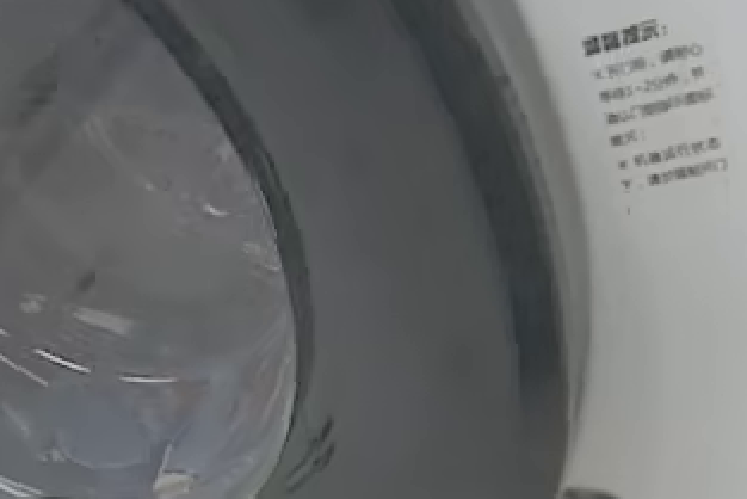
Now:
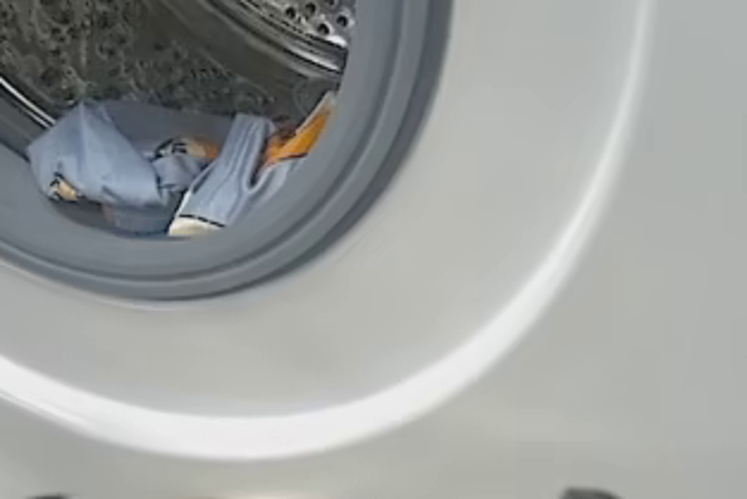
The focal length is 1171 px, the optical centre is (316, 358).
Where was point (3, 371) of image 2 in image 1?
out of view
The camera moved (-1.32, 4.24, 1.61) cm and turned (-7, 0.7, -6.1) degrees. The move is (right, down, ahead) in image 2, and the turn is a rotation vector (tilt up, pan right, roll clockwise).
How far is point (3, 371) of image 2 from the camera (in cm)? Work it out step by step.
In image 1: out of view, so can't triangulate
Estimated depth ≈ 60.6 cm
